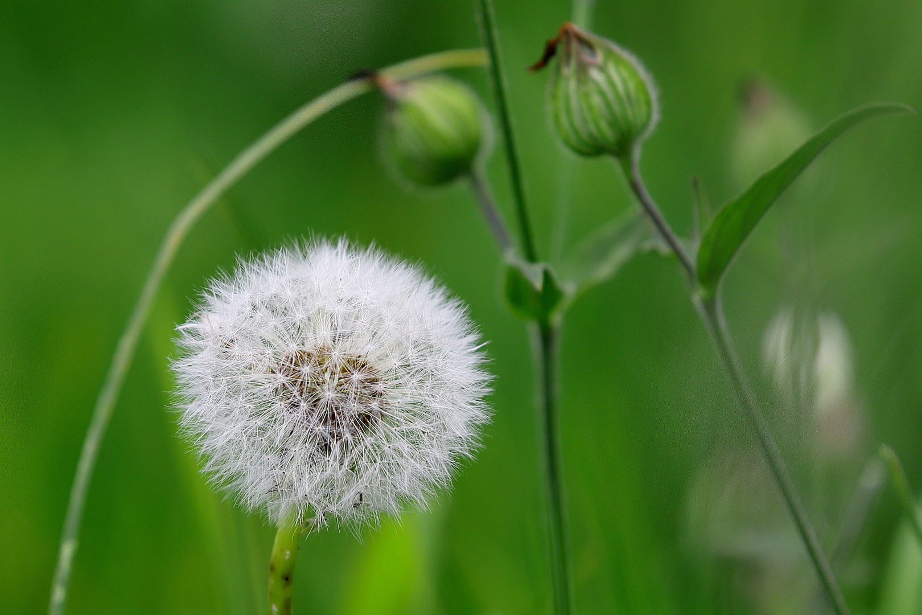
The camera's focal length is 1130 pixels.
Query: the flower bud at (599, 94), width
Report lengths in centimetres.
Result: 1.5 centimeters
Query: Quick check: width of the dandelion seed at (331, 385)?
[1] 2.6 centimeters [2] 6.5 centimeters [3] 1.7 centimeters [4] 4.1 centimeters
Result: [4]
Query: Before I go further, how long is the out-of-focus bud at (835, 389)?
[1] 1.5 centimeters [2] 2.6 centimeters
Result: [2]
